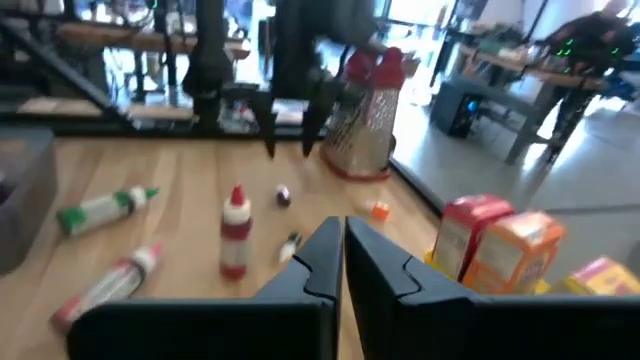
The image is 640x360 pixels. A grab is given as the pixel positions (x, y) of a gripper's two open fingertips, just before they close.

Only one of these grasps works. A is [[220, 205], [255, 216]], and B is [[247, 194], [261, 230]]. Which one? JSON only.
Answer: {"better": "A", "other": "slips"}

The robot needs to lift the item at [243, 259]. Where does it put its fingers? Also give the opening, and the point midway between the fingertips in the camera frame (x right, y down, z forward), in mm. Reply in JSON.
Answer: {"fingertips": [[217, 209], [256, 212]], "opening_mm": 41, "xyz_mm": [-86, 36, 344]}

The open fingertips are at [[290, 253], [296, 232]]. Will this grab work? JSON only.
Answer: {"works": false, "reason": "finger_hits_object"}

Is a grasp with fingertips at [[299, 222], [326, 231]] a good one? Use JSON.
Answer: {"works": false, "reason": "misses"}

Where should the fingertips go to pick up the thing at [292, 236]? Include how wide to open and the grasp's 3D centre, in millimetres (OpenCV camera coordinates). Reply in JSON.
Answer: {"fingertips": [[276, 244], [301, 254]], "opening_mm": 35, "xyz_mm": [-38, 96, 426]}

